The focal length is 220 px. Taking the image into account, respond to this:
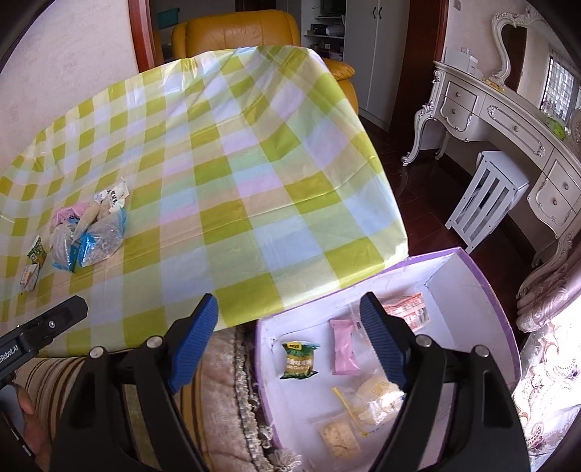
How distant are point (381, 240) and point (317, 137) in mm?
165

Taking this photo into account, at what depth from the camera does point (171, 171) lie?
12.64 inches

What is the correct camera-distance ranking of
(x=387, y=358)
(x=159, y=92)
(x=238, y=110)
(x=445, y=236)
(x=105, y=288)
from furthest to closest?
(x=445, y=236) → (x=159, y=92) → (x=238, y=110) → (x=105, y=288) → (x=387, y=358)

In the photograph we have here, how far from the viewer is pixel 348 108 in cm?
25.2

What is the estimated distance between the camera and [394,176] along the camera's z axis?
1.291 meters

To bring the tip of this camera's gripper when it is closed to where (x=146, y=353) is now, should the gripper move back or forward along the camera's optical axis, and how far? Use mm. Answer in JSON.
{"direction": "back", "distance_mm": 69}

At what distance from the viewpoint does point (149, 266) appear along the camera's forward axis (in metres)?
0.216

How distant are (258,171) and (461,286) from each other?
0.354 m

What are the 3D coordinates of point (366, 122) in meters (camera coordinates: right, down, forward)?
(0.714, -1.090, 1.793)

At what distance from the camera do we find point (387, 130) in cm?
163.0

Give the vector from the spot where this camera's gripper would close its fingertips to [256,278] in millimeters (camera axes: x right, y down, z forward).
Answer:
(-32, 0, 80)

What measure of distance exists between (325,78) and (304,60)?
0.063 metres

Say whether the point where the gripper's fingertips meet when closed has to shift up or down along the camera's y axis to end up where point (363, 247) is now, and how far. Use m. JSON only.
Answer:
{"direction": "up", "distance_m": 0.028}

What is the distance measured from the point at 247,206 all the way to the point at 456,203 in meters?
1.478

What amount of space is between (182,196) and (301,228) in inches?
6.84

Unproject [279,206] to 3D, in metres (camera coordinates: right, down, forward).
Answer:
(-0.012, -0.040, 0.266)

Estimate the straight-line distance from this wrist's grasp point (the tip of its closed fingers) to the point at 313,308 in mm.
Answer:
137

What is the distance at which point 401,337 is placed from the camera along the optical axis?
72 millimetres

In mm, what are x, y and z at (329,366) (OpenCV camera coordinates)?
(55, 176, 272)

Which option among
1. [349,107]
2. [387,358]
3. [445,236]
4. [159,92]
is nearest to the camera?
[387,358]

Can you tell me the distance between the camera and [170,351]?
0.066 meters

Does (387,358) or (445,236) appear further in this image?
(445,236)

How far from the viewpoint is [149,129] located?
1.334ft

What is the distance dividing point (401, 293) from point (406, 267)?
0.326ft

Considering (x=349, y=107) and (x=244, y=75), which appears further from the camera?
(x=244, y=75)

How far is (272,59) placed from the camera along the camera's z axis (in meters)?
0.342

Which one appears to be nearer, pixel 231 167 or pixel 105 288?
pixel 105 288
